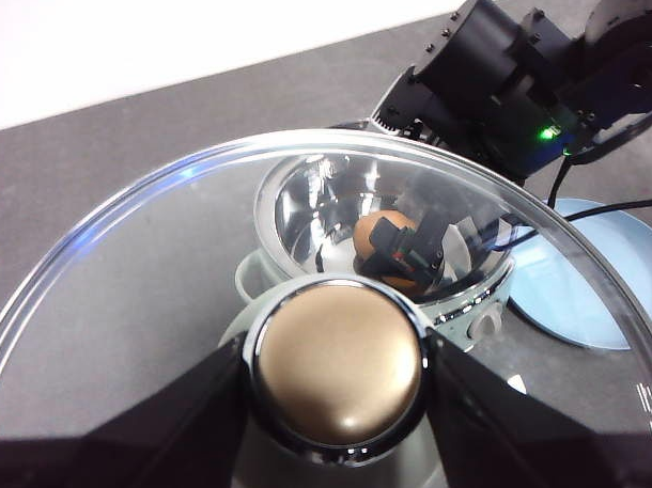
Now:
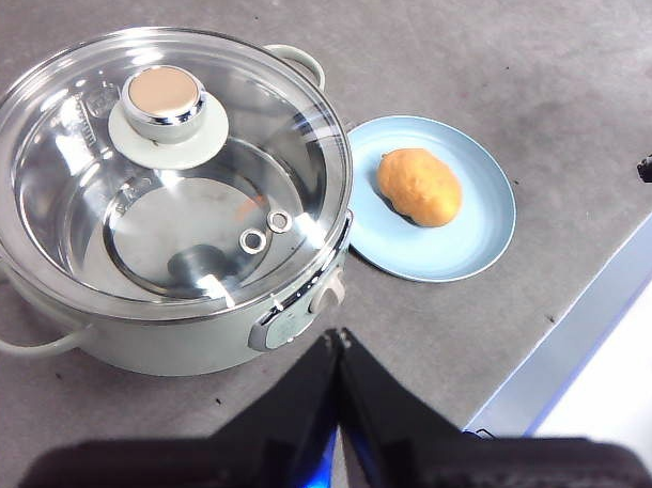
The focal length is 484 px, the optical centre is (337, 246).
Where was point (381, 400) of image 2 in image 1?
on the gripper
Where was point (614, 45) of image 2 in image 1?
out of view
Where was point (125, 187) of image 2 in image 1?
[338, 226]
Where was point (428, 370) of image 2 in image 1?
hidden
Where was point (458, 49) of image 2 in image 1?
[640, 151]
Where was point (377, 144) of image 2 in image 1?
hidden
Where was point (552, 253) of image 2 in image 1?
out of view
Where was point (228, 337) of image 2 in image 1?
hidden
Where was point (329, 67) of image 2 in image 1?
hidden
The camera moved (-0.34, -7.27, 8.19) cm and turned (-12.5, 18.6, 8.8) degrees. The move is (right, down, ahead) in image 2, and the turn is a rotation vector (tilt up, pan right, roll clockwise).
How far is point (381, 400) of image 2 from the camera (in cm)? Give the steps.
Match in image 1: it moves with the camera, so can't triangulate
Depth: about 9.1 cm
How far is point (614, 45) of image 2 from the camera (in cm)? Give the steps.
Match in image 1: out of view, so can't triangulate
Depth: about 69.9 cm
